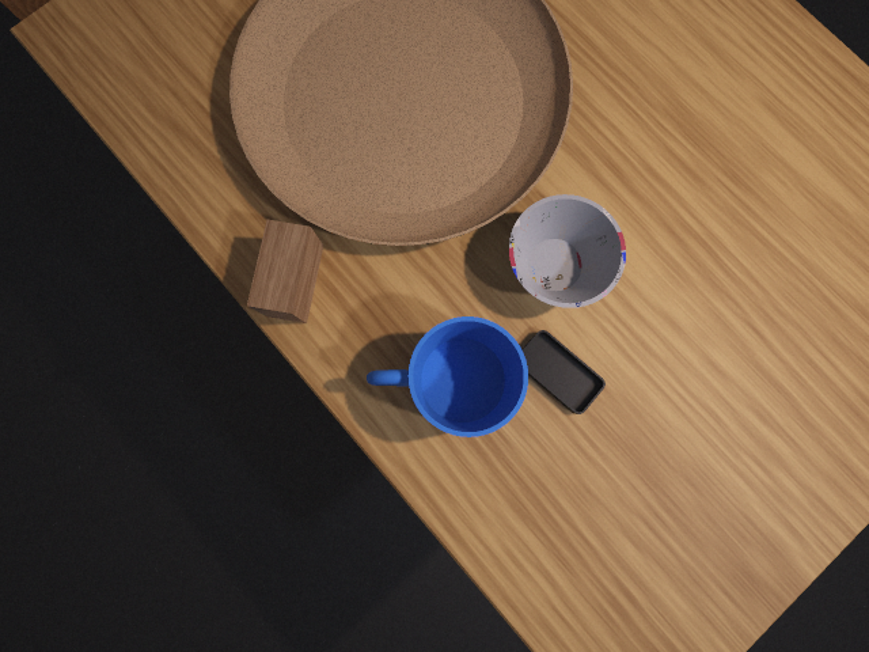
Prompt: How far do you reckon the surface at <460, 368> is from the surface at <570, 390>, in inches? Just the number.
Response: 3.5

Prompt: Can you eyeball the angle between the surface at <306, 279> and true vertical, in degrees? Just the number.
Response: 1

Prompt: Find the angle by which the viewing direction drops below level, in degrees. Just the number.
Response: 81

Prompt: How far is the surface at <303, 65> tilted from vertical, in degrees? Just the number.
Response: 90

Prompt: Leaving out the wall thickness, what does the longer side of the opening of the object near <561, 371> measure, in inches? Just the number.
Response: 2.5

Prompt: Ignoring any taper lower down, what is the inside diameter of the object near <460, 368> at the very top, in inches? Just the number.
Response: 2.9

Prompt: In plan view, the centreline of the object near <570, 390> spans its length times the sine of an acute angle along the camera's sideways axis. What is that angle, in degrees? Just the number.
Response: 50

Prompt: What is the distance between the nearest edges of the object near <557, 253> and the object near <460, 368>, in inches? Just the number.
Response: 1.5

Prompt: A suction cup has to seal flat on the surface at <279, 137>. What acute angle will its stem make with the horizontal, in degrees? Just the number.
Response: 65

